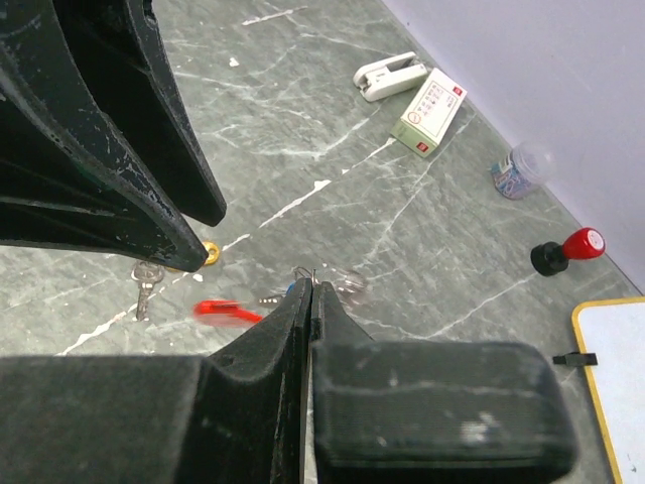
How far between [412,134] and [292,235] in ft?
0.653

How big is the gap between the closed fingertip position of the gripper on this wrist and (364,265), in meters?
0.268

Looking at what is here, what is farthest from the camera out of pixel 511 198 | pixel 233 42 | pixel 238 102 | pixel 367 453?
pixel 511 198

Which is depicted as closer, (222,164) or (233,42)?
(222,164)

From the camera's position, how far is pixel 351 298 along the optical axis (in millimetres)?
395

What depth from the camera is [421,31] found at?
59.7cm

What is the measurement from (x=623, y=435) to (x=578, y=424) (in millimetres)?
39

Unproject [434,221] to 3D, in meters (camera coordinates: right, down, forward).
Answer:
(0.124, -0.021, 0.469)

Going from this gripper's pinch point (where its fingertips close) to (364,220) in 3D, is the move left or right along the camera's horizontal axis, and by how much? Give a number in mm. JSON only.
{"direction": "right", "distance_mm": 41}

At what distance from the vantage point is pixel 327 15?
1.775 feet

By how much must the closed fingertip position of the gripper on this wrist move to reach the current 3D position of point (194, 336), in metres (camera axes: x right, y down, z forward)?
(-0.112, 0.065, 0.184)

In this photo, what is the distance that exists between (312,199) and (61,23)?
32.0 centimetres

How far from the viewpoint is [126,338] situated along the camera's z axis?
31.6cm

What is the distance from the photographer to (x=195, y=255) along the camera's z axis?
143mm

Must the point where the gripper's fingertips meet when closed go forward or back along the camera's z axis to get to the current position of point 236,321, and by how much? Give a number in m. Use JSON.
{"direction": "forward", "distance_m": 0.201}

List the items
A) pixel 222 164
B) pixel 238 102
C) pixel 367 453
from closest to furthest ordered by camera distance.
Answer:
pixel 367 453, pixel 222 164, pixel 238 102

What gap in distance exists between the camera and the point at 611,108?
47.6 cm

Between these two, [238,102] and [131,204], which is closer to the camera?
[131,204]

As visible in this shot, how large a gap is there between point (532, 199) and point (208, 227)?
43.1 centimetres

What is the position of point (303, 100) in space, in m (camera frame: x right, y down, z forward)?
(-0.031, -0.165, 0.470)

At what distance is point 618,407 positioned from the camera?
0.412 m

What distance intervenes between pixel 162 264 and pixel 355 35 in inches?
19.80

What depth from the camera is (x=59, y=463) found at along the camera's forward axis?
2.9 cm

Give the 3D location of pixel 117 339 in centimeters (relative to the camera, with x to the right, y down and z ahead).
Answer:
(-17.0, 8.0, 31.4)

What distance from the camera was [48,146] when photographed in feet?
0.327

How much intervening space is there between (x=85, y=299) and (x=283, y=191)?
20.5 centimetres
